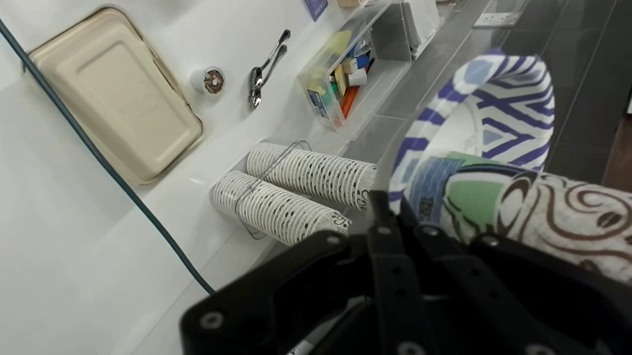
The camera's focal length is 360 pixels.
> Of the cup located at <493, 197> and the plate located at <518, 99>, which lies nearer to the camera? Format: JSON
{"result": "cup"}
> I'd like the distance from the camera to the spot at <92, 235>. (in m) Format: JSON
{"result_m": 0.579}
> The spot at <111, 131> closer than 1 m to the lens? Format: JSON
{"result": true}
